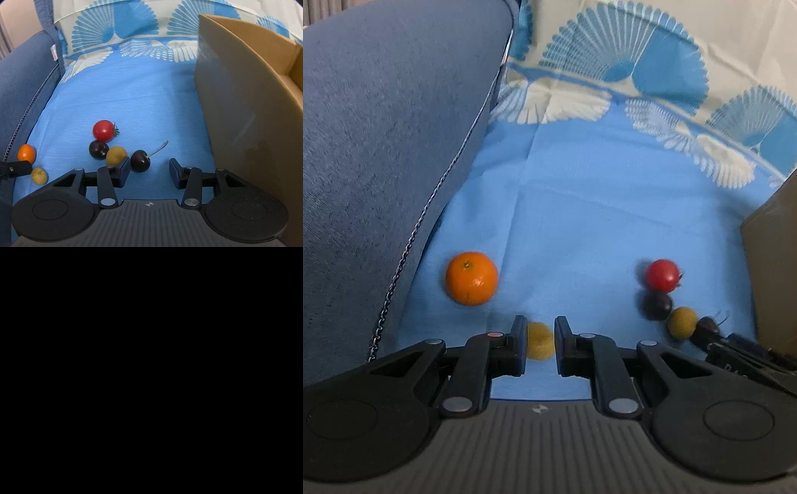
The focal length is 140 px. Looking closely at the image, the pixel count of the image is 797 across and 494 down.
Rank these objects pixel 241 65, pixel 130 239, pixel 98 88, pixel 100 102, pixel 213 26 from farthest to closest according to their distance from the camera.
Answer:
pixel 98 88
pixel 100 102
pixel 213 26
pixel 241 65
pixel 130 239

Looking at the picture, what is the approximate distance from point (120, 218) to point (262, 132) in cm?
9.7

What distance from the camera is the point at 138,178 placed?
16.3cm

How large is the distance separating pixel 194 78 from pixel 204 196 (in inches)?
8.51

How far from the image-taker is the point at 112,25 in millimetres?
331

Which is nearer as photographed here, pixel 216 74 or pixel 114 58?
pixel 216 74

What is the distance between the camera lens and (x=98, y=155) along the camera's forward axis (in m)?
0.175

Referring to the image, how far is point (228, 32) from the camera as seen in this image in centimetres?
9.8

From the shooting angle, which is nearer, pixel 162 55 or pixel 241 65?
pixel 241 65

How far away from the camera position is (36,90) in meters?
0.259

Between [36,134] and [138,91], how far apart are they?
23.4 cm

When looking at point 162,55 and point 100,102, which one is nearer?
point 100,102

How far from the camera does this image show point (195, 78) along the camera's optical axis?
0.822 ft

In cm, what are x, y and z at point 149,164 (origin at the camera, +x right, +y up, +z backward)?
(-0.1, -4.2, -16.2)

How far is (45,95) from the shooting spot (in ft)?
0.953

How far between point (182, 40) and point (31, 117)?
0.459 metres

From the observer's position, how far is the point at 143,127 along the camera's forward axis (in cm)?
20.7

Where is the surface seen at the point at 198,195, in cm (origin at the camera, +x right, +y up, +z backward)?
(2.4, -3.3, -6.1)

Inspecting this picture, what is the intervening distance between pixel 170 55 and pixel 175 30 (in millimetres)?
127

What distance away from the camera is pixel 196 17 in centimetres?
31.4

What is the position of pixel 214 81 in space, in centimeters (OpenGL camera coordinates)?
(8.0, 5.7, -15.5)

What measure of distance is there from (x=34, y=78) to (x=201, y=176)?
39.0 cm

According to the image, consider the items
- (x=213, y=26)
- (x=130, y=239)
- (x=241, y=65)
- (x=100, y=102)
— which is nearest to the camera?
(x=130, y=239)
